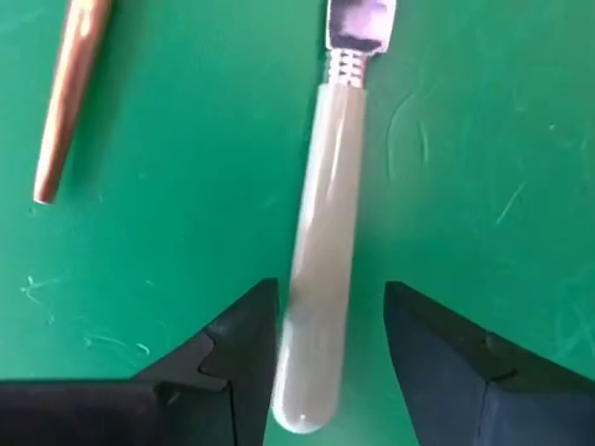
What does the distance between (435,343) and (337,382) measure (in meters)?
0.049

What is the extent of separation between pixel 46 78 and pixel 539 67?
0.136 meters

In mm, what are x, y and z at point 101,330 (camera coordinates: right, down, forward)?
(-57, 31, 115)

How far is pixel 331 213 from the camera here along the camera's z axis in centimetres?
10.5

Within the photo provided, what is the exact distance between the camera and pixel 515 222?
122mm

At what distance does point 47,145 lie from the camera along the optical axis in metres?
0.101

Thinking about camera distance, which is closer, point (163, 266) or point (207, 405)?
point (207, 405)

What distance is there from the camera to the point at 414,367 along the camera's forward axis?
0.085 m

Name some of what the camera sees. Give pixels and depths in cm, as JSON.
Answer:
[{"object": "cream-handled knife", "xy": [322, 273], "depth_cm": 10.7}]

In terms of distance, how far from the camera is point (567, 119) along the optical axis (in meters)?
0.119

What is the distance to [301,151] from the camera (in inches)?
4.44

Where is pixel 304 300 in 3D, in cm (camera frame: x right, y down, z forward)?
(0.2, 2.1, 10.9)

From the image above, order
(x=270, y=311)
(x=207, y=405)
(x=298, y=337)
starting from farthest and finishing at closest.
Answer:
(x=298, y=337) > (x=270, y=311) > (x=207, y=405)

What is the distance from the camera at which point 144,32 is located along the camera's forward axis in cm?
10.4

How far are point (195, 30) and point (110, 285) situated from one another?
74 millimetres

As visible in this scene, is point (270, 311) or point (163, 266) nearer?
point (270, 311)

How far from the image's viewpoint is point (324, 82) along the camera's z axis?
10.8 centimetres
